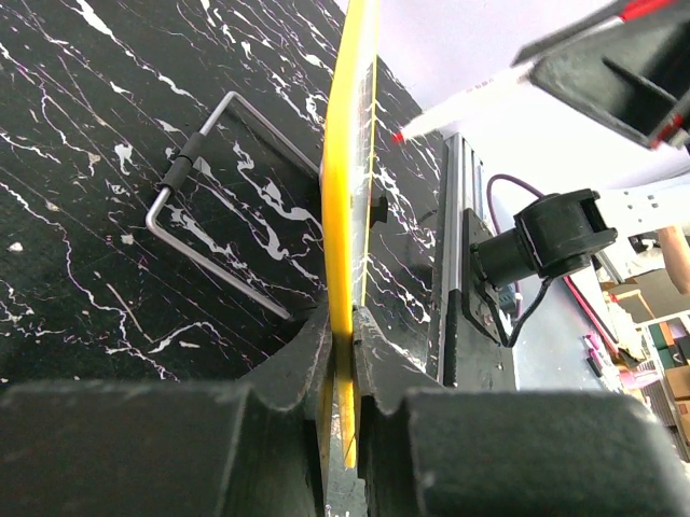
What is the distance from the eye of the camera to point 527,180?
811 mm

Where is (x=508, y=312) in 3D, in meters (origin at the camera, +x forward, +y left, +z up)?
(0.554, -0.214, -0.067)

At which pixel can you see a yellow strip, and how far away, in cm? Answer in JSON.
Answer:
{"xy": [347, 205], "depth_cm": 8.7}

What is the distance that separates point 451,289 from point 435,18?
41.6 centimetres

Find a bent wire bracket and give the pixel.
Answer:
[183, 159]

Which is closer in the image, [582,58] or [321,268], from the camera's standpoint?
[582,58]

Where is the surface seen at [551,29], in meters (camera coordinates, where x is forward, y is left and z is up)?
(0.604, -0.298, 0.339)

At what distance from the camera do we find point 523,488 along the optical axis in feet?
0.097

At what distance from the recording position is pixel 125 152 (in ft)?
0.785

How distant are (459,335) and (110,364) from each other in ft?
1.091

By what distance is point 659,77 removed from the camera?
22.0 cm

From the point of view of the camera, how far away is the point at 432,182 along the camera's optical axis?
564mm

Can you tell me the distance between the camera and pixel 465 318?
1.510 feet

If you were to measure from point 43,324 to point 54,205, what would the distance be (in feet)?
0.196

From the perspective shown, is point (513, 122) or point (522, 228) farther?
point (513, 122)

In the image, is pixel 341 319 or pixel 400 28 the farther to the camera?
pixel 400 28

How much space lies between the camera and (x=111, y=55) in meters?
0.260

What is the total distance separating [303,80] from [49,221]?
0.298 m

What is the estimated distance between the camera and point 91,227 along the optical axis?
208 millimetres
